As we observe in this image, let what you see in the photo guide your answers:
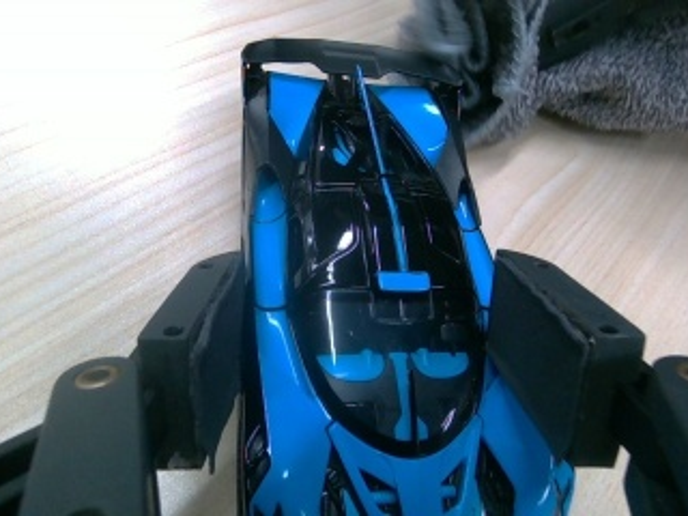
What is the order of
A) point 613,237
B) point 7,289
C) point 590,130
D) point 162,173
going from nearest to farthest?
point 7,289 → point 162,173 → point 613,237 → point 590,130

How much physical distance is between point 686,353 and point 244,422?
140 millimetres

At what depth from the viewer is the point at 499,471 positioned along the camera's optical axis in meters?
0.080

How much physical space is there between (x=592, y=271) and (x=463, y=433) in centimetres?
10.1

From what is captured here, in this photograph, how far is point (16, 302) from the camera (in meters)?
0.115

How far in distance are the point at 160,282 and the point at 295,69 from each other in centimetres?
7.0

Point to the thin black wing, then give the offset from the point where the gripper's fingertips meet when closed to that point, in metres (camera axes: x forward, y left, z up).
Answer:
(351, 54), offset (0.019, 0.003, 0.065)

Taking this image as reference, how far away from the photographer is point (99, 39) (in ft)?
0.576

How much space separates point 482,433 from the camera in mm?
83

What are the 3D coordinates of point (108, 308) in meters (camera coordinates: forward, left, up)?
(0.119, 0.061, -0.013)

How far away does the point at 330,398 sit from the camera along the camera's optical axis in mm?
81

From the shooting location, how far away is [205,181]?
14.7 cm

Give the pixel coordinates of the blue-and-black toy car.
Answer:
(364,323)

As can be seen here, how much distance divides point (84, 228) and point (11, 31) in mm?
100

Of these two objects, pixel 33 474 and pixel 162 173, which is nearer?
pixel 33 474

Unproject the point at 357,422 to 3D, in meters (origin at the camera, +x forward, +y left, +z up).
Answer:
(0.080, -0.002, -0.028)

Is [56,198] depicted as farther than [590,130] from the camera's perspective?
No

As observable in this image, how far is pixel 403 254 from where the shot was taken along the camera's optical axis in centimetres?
9.4

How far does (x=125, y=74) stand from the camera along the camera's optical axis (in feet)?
0.551
